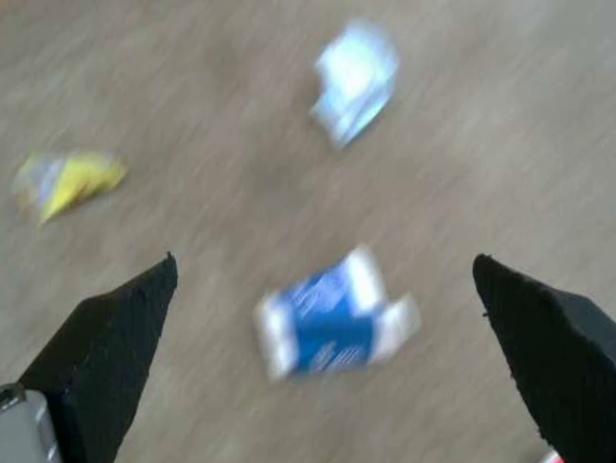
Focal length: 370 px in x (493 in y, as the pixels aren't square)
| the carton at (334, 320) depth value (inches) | 12.6 |
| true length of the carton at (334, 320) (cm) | 12.9 |
